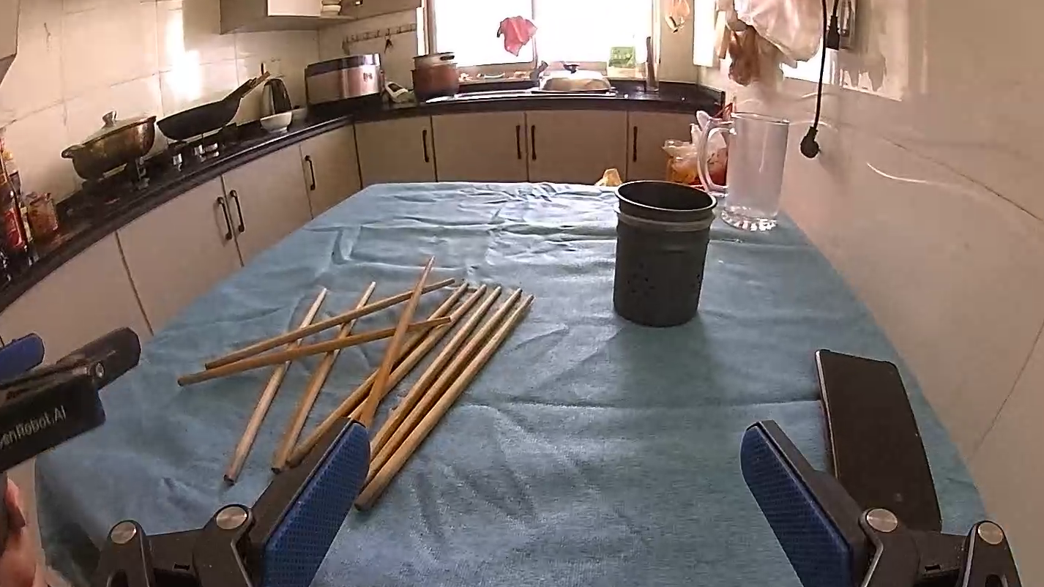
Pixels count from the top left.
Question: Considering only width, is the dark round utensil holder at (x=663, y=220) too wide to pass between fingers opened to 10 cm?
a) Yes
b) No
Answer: b

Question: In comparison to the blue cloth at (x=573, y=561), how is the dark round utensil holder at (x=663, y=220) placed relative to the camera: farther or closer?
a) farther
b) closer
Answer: a

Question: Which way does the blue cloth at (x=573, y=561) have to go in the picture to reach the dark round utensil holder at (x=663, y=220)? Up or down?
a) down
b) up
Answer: b

